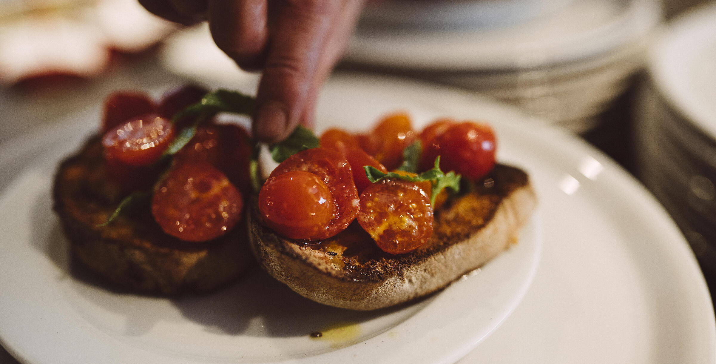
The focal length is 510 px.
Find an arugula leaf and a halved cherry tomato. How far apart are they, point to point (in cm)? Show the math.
Arugula leaf: at (426, 176), depth ~ 19.8 cm
Halved cherry tomato: at (331, 179), depth ~ 18.9 cm
Difference across the image ~ 3.6 cm
Depth difference = 19.8 - 18.9 = 0.9 cm
Straight-line distance = sqrt(difference across the image**2 + depth difference**2) = sqrt(3.6**2 + 0.9**2) = 3.7 cm
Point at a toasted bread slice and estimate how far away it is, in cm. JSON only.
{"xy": [405, 272], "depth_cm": 19.1}
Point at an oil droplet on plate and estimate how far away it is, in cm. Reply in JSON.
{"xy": [339, 334], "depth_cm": 19.1}
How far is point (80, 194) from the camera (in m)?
0.24
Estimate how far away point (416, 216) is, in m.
0.19
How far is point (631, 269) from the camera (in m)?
0.23
